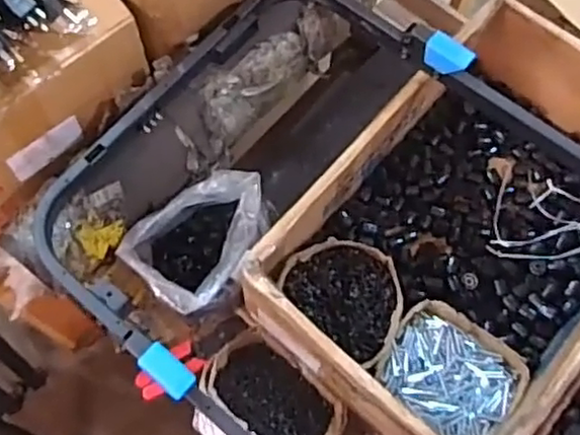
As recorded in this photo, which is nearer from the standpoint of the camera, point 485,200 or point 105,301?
point 105,301

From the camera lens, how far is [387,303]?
84.6cm

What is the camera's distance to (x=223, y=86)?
82.5 cm

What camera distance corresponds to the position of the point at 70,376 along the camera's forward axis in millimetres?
1515

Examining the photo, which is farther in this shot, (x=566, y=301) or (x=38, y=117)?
(x=566, y=301)

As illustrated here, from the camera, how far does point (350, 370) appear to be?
72.0cm

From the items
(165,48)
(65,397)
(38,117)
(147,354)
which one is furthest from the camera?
(65,397)

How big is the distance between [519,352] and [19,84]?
66.9cm

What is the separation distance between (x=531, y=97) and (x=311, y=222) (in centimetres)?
39.1

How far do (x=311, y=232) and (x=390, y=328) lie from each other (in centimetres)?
16.0

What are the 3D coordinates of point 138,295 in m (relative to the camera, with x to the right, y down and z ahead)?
(-0.219, 0.112, 0.949)

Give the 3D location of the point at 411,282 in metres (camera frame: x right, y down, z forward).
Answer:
(0.161, 0.085, 0.892)

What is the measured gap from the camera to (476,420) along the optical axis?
0.79 metres

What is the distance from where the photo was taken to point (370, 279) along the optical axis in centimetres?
85.6

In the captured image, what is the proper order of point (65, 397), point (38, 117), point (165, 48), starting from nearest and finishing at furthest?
point (38, 117)
point (165, 48)
point (65, 397)

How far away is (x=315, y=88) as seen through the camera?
1.11 metres

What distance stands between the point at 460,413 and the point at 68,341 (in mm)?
954

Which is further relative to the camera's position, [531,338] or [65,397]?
[65,397]

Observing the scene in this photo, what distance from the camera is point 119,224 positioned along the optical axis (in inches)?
31.27

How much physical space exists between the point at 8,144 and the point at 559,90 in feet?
2.44

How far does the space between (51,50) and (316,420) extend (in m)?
0.56

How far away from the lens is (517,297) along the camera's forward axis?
89.0 centimetres

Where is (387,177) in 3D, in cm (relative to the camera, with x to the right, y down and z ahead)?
(13.9, -5.7, 95.5)
